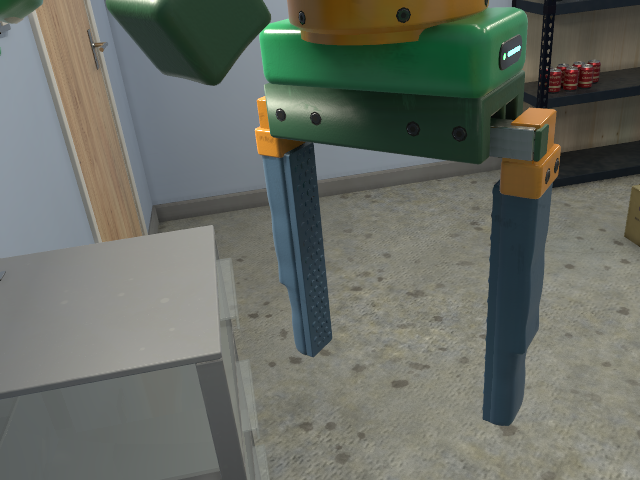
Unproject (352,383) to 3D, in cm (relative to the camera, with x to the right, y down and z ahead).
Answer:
(10.8, 47.5, 199.5)

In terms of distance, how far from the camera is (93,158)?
2.058 meters

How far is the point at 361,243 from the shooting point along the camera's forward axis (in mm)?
2866

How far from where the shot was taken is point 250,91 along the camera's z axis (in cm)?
308.7

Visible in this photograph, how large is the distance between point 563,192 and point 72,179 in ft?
8.069

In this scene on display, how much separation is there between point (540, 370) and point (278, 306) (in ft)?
3.352

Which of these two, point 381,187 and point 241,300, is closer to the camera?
point 241,300

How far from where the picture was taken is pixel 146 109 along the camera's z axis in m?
3.032

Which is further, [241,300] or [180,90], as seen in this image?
[180,90]

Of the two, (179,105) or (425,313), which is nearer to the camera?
(425,313)

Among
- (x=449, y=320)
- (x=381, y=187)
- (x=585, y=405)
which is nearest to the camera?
(x=585, y=405)

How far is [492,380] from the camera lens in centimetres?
22.5

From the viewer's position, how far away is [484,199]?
10.442 feet

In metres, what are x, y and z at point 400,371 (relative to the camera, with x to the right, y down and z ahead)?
(0.271, 0.443, 2.027)

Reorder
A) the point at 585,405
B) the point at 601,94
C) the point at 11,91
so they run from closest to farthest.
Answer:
the point at 11,91
the point at 585,405
the point at 601,94

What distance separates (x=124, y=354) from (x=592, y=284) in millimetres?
2090

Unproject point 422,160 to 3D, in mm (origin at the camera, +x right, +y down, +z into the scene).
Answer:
(584, -453, 3433)

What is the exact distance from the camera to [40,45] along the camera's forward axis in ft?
5.269

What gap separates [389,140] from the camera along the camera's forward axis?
193 mm

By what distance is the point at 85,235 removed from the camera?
5.849 feet

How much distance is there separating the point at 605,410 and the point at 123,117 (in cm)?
229.2

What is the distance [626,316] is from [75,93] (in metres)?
2.061

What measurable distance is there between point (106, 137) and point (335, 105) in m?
2.321
